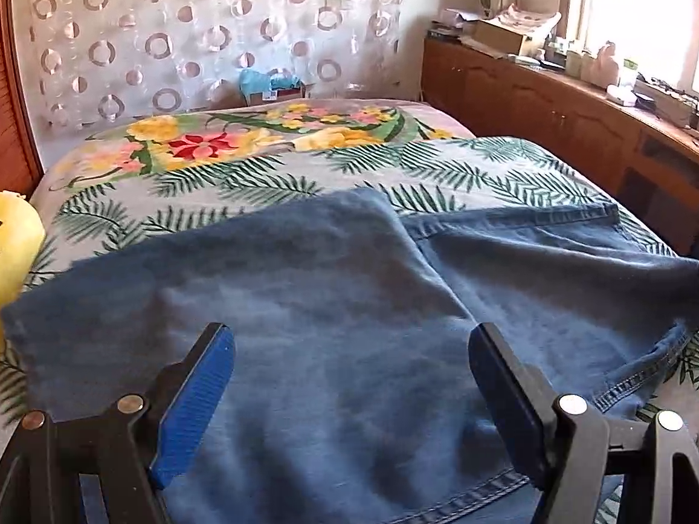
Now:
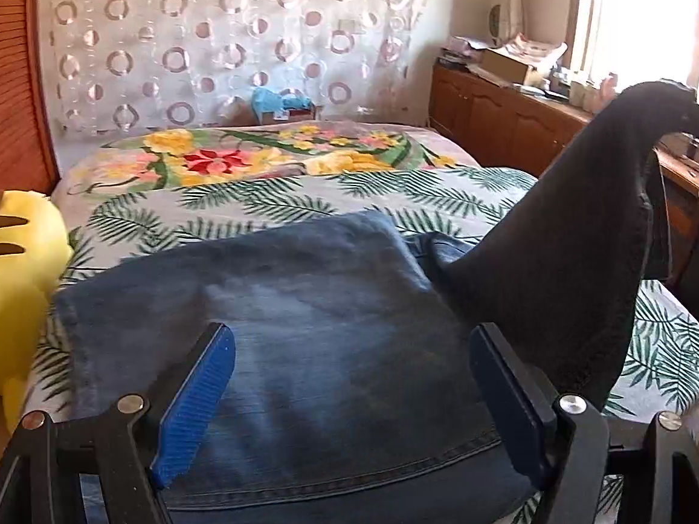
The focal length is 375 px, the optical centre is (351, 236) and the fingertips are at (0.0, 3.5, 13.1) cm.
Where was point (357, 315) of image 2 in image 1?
[349, 316]
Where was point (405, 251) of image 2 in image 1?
[403, 234]
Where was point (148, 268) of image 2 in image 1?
[103, 271]
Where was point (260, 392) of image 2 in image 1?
[230, 424]
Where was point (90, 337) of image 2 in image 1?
[43, 355]
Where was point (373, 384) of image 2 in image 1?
[370, 407]
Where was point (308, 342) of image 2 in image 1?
[289, 355]
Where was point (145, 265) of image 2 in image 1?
[101, 267]
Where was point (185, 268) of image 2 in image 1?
[143, 268]
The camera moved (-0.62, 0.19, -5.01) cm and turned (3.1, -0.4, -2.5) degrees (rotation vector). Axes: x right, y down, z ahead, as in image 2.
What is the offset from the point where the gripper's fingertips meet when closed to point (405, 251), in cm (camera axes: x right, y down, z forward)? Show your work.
In image 1: (403, 234)
Lens distortion: small
Corrected for the turn = (403, 234) rotated by (-3.1, 0.4, 2.5) degrees = (405, 257)
Parallax in y = 257 - 251 = 6 px, too small to triangulate
Depth ~ 28.6 cm
Right of the camera = (x - centre x) * depth / focal length = (405 - 351) * 28.6 / 375 = 4.1 cm
Down from the camera = (y - centre y) * depth / focal length = (251 - 236) * 28.6 / 375 = 1.1 cm
From the fingertips = (right, down, depth) - fingertips = (4.1, 1.1, 28.6) - (0.0, 3.5, 13.1) = (4.1, -2.4, 15.5) cm
Between the fingers? no
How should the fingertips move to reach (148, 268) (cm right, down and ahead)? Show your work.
In image 1: (103, 271)
Lens distortion: too large to triangulate
Depth ~ 24.2 cm
Right of the camera ~ -14.6 cm
Down from the camera ~ 2.3 cm
From the fingertips = (right, down, depth) - fingertips = (-14.6, 2.3, 24.2) - (0.0, 3.5, 13.1) = (-14.6, -1.2, 11.1) cm
Between the fingers? no
